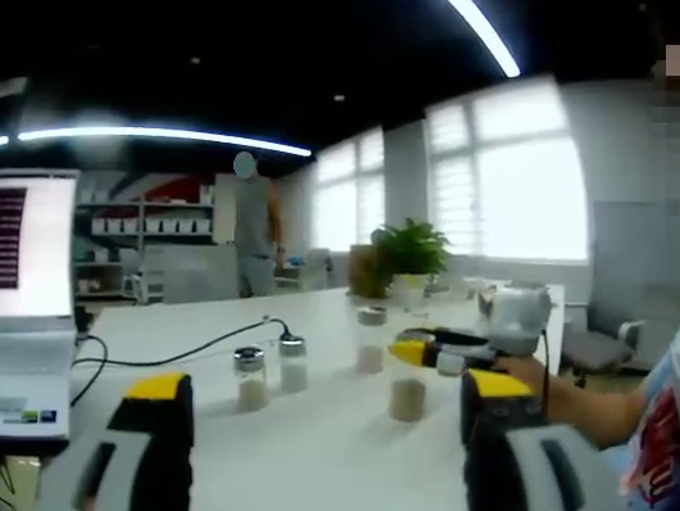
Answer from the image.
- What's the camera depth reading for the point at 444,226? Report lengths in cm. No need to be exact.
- 271 cm.
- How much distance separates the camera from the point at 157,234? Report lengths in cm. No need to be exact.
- 408 cm.
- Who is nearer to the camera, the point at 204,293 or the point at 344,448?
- The point at 344,448.
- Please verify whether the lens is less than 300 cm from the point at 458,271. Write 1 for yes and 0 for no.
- 1
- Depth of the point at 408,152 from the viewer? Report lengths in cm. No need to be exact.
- 301 cm.
